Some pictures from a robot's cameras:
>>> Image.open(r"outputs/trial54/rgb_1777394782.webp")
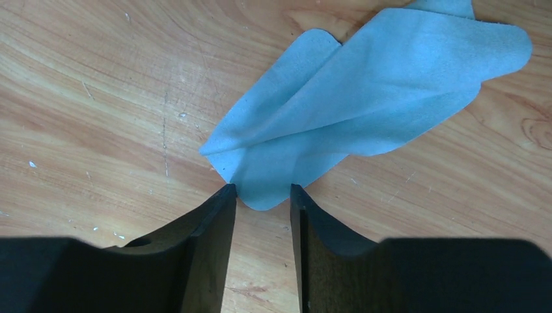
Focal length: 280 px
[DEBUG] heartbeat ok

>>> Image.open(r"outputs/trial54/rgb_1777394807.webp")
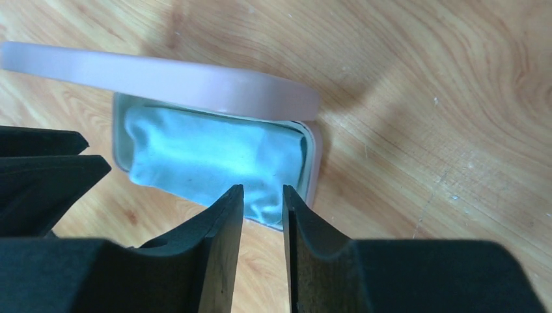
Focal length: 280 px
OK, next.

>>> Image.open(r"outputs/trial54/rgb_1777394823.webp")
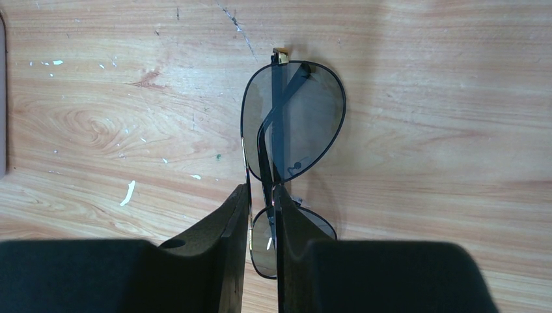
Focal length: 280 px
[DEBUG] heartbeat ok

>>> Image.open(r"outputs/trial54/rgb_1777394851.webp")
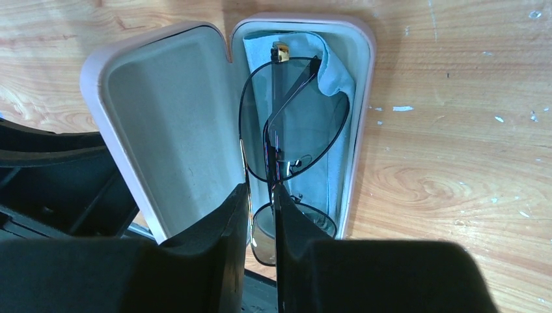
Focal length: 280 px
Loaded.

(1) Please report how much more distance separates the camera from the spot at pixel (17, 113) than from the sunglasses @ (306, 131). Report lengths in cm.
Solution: 21.5
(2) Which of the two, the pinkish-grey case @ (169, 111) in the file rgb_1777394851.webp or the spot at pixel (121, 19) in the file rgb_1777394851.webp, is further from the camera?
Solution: spot at pixel (121, 19) in the file rgb_1777394851.webp
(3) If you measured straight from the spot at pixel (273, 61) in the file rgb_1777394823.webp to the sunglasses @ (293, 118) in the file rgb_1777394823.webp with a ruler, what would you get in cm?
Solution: 3.2
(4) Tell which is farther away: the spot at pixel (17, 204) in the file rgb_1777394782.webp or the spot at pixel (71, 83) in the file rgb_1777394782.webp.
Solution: spot at pixel (17, 204) in the file rgb_1777394782.webp
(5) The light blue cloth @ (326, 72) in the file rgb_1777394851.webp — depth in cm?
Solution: 12.7
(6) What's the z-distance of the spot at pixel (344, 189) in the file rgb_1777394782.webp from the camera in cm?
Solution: 15.1
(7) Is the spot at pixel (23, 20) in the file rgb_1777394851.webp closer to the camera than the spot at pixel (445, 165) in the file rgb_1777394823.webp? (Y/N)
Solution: N
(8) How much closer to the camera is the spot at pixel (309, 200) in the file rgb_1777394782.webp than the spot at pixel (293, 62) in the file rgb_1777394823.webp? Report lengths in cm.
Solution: 2.9
